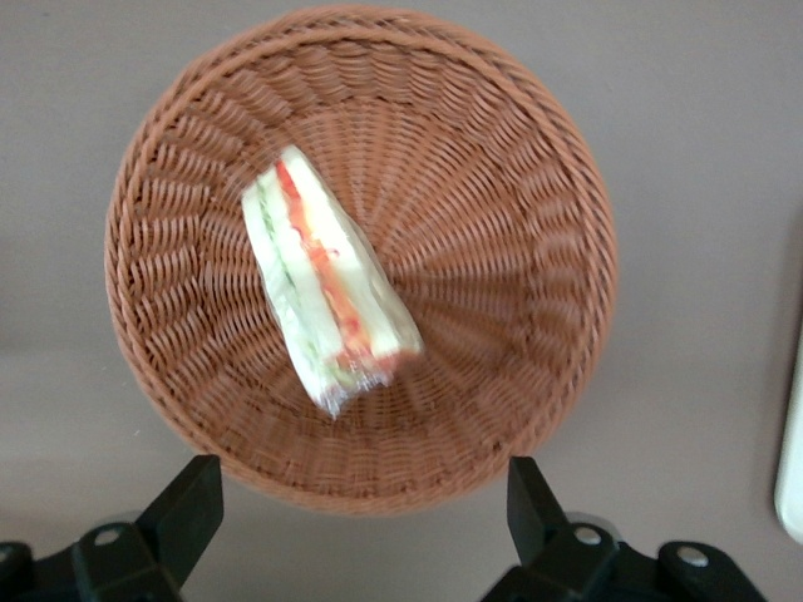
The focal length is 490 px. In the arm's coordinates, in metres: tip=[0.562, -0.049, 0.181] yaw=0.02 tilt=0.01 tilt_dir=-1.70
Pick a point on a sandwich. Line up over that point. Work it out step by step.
Sandwich: at (329, 282)
Where the gripper would land: (386, 337)
Error right in the picture ≈ -0.022 m
Error up in the picture ≈ 0.051 m
Picture right, in the arm's axes = (cos(yaw), sin(yaw)) = (cos(0.02), sin(0.02)) = (1.000, 0.020)
Picture up, in the arm's axes = (-sin(yaw), cos(yaw)) = (-0.020, 1.000)
Move = error right · picture right + error up · picture up = -0.022 · (1.000, 0.020) + 0.051 · (-0.020, 1.000) = (-0.023, 0.051) m
Goal = tip + move = (0.562, -0.049) + (-0.023, 0.051) = (0.539, 0.002) m
Length of the move = √((-0.023)² + 0.051²) = 0.056 m
Lined up already (within 0.02 m)? 0.056 ≥ 0.02, so no
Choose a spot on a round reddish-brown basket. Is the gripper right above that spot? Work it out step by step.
Round reddish-brown basket: at (527, 188)
Where the gripper would land: (386, 337)
Error right in the picture ≈ 0.089 m
Error up in the picture ≈ 0.099 m
Picture right, in the arm's axes = (cos(yaw), sin(yaw)) = (cos(0.02), sin(0.02)) = (1.000, 0.020)
Picture up, in the arm's axes = (-sin(yaw), cos(yaw)) = (-0.020, 1.000)
Move = error right · picture right + error up · picture up = 0.089 · (1.000, 0.020) + 0.099 · (-0.020, 1.000) = (0.087, 0.101) m
Goal = tip + move = (0.562, -0.049) + (0.087, 0.101) = (0.649, 0.052) m
Length of the move = √(0.087² + 0.101²) = 0.133 m
Lined up (within 0.02 m)? 0.133 ≥ 0.02, so no
